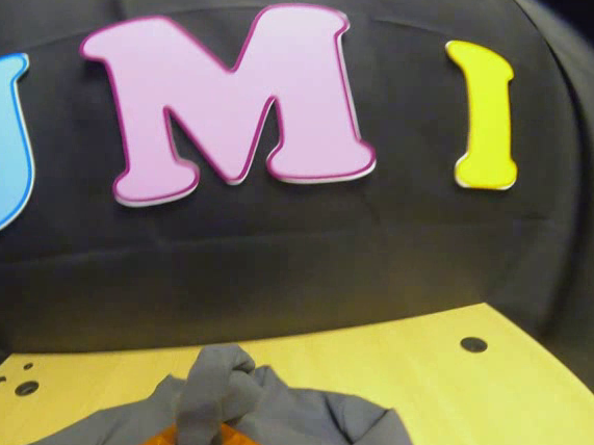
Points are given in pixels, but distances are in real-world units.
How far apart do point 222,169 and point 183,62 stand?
173mm

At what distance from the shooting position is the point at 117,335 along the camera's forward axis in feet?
1.643

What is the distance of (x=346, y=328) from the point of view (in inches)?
23.91

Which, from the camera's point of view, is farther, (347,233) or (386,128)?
(347,233)

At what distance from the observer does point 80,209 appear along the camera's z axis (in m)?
0.395

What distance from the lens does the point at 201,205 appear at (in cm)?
44.1

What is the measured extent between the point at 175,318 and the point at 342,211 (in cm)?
33.8

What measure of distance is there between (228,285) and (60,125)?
0.370m

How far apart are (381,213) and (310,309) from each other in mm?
220

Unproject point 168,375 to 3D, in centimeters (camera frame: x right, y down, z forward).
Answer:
(-19.2, 27.1, 44.0)

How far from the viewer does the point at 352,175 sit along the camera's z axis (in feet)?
1.559

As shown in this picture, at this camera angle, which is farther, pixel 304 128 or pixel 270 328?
pixel 270 328

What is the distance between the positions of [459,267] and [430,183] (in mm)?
212

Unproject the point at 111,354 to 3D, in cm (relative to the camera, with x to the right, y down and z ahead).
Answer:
(-36.1, 29.5, 54.2)

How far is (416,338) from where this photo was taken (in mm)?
567

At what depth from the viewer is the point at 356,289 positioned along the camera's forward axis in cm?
56.7

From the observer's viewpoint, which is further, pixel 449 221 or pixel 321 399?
pixel 449 221

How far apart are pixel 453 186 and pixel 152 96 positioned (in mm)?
477

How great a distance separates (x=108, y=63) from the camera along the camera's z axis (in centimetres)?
34.5

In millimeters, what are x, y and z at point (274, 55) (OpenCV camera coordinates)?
(-9, -254, 398)

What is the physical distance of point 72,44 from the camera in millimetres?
323
